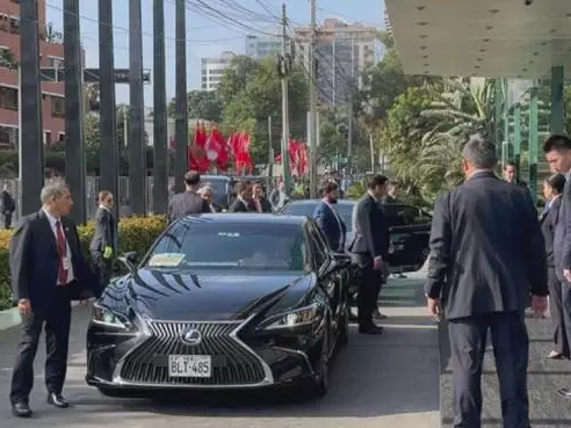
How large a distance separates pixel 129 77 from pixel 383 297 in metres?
9.84

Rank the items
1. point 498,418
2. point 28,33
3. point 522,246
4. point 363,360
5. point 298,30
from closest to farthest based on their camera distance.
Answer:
point 522,246
point 498,418
point 363,360
point 28,33
point 298,30

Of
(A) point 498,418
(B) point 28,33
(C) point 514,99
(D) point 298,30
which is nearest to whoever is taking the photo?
(A) point 498,418

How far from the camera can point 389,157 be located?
54.5m

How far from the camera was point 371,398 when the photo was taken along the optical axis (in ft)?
28.5

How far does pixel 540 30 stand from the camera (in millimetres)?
20346

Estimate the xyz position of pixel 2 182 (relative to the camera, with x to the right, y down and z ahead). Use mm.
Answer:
(-9227, -1024, 34774)

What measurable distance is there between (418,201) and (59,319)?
3003cm

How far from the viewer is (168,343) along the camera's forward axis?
305 inches

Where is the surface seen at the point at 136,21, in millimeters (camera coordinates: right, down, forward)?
(-3229, -4175, 23190)

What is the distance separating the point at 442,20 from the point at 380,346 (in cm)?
835

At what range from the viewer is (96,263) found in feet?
42.0

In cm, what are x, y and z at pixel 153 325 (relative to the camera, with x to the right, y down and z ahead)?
(-96, 81, 783)

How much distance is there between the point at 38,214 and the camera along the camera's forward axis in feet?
26.2

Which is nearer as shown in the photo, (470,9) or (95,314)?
(95,314)

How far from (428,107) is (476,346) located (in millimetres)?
41996

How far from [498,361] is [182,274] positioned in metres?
3.42

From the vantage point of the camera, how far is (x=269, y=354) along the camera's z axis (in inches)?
309

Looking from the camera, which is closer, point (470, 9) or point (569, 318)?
point (569, 318)

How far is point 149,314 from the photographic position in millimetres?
7927

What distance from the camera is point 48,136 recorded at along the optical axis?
76929 millimetres

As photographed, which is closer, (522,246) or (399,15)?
(522,246)

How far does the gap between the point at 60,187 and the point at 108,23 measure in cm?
1296
